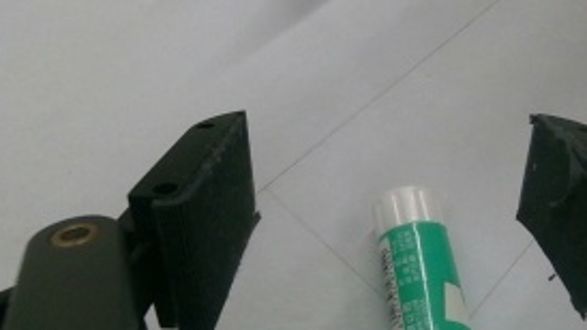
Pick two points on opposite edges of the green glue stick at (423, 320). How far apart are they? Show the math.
Physical span ~ 2.4 cm
Edge pixels: (392, 325), (468, 314)
Span in the image = sqrt((468 - 392)**2 + (325 - 314)**2) = 77 px
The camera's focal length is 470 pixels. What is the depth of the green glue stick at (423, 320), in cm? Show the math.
Distance = focal length * physical span / span in the image = 470 * 2.4 / 77 = 14.6 cm
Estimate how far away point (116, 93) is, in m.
0.215
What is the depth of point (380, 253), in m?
0.160
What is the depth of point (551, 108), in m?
0.213
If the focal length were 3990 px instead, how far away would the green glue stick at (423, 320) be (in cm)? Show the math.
Distance = focal length * physical span / span in the image = 3990 * 2.4 / 77 = 124.4 cm
